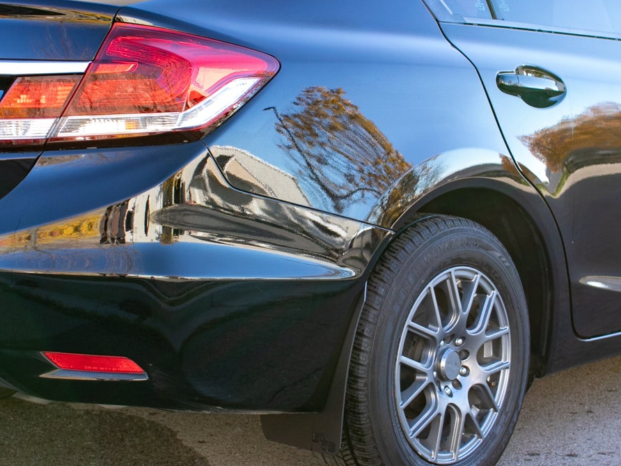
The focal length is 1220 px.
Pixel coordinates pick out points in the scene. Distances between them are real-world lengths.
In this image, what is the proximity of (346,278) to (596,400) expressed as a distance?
1.73m

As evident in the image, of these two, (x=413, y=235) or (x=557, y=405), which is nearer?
(x=413, y=235)

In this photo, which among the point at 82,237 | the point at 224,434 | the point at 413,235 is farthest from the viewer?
the point at 224,434

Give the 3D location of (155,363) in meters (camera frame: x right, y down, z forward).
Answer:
(-0.29, 0.25, 2.35)

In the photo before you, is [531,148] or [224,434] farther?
[224,434]

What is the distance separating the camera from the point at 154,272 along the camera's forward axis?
2.28 metres

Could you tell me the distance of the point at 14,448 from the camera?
3.36 metres

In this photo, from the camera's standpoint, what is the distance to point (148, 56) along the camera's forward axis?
2.31 meters

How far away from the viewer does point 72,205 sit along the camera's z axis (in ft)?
7.44

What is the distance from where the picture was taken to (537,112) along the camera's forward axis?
2995 mm

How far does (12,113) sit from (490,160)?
1112 mm

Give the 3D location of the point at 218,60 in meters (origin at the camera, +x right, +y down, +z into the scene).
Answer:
(-0.18, -0.33, 2.34)

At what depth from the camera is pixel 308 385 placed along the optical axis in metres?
2.56

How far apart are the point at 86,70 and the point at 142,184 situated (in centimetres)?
24

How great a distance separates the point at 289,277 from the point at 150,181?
0.35 metres

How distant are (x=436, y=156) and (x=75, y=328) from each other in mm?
888

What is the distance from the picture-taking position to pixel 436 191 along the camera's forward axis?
271 centimetres

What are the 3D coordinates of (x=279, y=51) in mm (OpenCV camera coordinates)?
(-62, -366, 2451)

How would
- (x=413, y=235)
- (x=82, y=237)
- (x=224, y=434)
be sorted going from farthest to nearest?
(x=224, y=434)
(x=413, y=235)
(x=82, y=237)

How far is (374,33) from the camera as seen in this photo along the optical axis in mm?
2697

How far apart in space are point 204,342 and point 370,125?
0.59 metres

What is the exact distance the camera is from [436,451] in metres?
2.89

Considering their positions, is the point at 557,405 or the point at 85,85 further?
the point at 557,405
